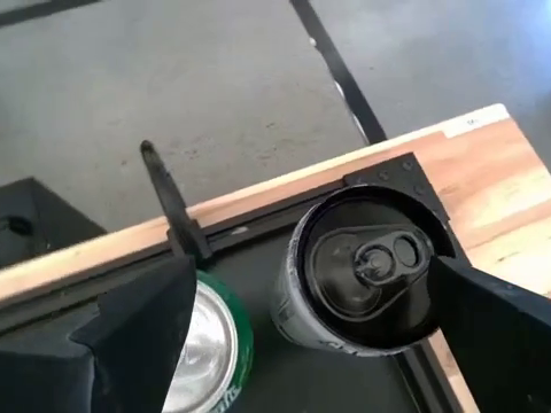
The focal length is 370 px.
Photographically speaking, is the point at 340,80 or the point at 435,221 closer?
the point at 435,221

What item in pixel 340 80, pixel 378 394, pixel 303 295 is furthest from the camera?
pixel 340 80

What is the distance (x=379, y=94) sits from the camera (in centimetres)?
136.6

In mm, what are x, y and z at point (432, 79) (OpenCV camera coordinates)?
(589, -476, 1402)

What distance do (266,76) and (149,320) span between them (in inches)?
55.01

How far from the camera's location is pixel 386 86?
1382 mm

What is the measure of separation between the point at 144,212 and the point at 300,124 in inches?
23.41

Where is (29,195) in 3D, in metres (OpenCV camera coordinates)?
(-0.377, -0.016, 0.570)

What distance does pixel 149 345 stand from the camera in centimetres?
7.5

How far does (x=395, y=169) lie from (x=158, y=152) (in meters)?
1.070

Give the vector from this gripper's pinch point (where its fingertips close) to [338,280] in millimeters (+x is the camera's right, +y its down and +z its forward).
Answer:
(9, 5, 12)

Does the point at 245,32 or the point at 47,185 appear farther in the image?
the point at 245,32

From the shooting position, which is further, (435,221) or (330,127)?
(330,127)

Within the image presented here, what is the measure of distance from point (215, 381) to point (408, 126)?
131.9 centimetres

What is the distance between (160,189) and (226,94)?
3.784ft

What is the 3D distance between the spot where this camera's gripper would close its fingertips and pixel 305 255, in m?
0.016

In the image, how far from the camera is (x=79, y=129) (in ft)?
4.129

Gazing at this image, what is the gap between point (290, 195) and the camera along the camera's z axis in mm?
293

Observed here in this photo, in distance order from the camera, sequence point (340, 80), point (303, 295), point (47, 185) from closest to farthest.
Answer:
1. point (303, 295)
2. point (47, 185)
3. point (340, 80)

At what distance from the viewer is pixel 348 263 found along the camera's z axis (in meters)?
0.122

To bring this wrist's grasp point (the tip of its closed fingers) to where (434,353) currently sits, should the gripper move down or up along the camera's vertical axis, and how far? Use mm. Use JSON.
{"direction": "down", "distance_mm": 80}

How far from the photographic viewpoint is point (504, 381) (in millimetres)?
75

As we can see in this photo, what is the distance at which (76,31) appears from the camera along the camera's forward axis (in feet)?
4.684

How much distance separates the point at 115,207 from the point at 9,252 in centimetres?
63.9

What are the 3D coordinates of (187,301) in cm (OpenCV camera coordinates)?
(-2.3, 2.5, 9.6)

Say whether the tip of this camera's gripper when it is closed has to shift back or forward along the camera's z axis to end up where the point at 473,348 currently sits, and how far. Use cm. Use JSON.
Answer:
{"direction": "back", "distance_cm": 2.4}

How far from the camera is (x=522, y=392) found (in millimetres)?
71
